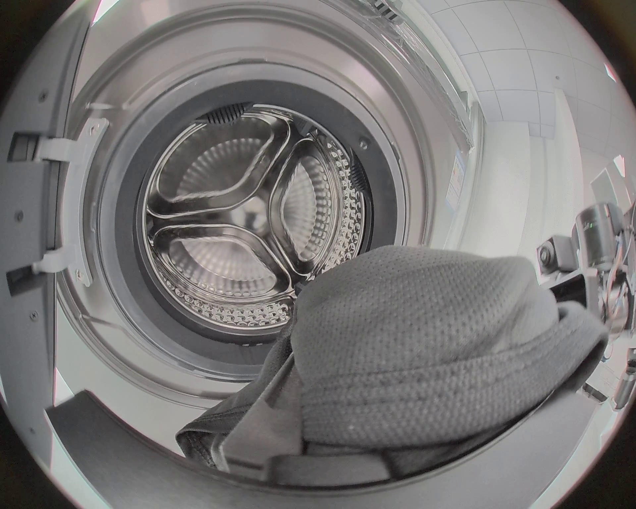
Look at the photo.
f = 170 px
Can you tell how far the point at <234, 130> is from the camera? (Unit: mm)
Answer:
319 mm.
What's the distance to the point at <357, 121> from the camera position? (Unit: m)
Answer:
0.137 m.
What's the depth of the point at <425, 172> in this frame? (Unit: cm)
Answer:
20.0 cm.
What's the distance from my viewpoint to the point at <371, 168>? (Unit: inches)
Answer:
7.5 in.
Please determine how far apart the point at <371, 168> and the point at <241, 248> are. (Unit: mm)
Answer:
340 mm.
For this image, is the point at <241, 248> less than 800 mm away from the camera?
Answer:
Yep.
